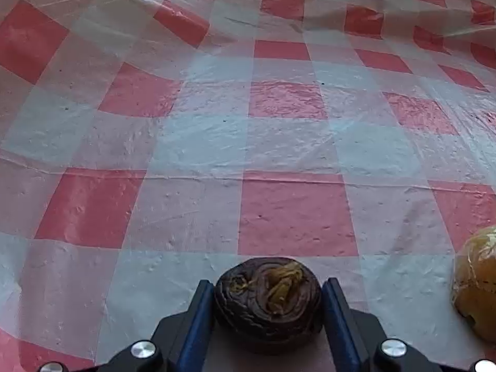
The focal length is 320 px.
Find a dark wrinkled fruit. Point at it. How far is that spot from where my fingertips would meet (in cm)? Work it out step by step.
Where the fingertips would meet: pixel (269, 294), depth ≈ 13.1 cm
Dark wrinkled fruit: pixel (266, 301), depth ≈ 10.7 cm
Forward = object depth − fingertip depth = 10.7 − 13.1 = -2.4 cm
Right of the fingertips ≈ -0.1 cm
Down from the fingertips ≈ -0.4 cm
Total distance = √(forward² + right² + down²) = √((-2.4)² + (-0.1)² + (-0.4)²) = 2.4 cm
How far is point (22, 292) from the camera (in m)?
0.119
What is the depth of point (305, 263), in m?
0.143
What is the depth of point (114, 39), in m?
0.219
